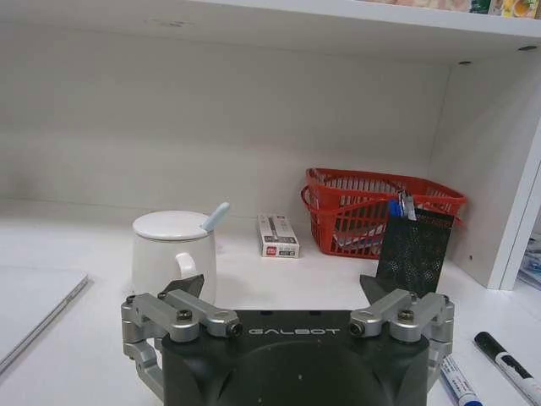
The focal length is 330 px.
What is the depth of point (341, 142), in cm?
62.0
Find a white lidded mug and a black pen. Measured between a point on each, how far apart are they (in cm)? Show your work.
White lidded mug: at (174, 245), depth ≈ 30.4 cm
Black pen: at (505, 364), depth ≈ 29.9 cm
Gap in the image plane ≈ 32.1 cm
Depth gap = 30.4 - 29.9 = 0.5 cm
Distance = sqrt(gap in the image plane^2 + depth gap^2) = sqrt(32.1^2 + 0.5^2) = 32.1 cm
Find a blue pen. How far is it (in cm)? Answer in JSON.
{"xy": [461, 381], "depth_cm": 27.4}
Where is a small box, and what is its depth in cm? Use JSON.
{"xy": [277, 237], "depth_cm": 51.7}
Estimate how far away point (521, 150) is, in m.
0.417
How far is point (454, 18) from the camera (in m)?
0.360
